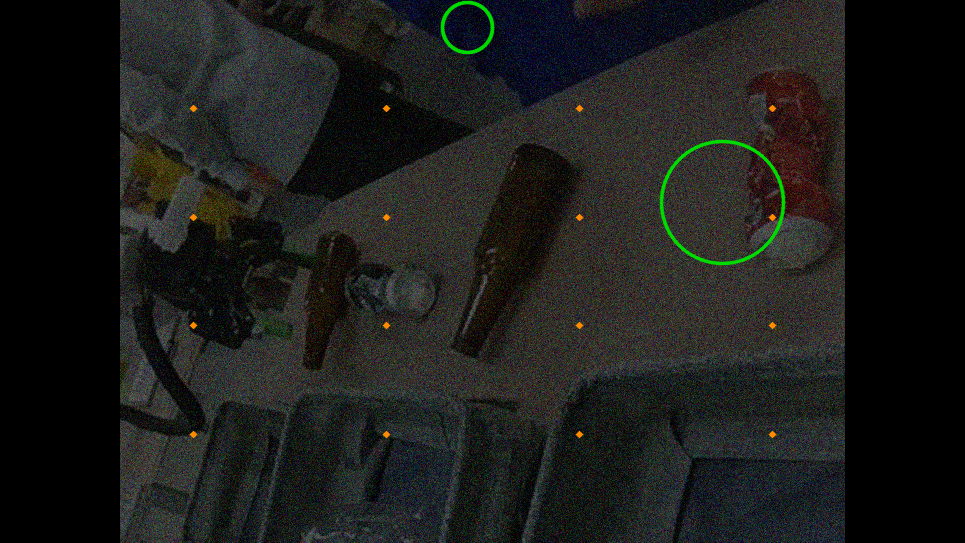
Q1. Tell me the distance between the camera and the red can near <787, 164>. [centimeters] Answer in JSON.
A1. {"answer_cm": 46.2}

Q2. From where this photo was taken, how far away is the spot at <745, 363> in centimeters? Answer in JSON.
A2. {"answer_cm": 36.4}

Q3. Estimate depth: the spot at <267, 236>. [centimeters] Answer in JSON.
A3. {"answer_cm": 83.5}

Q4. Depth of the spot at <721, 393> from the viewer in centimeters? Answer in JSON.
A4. {"answer_cm": 41.9}

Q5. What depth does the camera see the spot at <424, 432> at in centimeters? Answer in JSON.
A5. {"answer_cm": 68.9}

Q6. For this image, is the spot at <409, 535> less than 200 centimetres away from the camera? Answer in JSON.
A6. {"answer": true}

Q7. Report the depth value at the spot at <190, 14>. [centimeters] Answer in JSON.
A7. {"answer_cm": 132.4}

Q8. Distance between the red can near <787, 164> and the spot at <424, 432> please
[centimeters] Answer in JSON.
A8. {"answer_cm": 39.0}

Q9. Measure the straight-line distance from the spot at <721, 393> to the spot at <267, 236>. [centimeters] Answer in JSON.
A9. {"answer_cm": 56.2}

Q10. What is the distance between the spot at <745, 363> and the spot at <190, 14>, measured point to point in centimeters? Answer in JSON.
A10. {"answer_cm": 126.4}

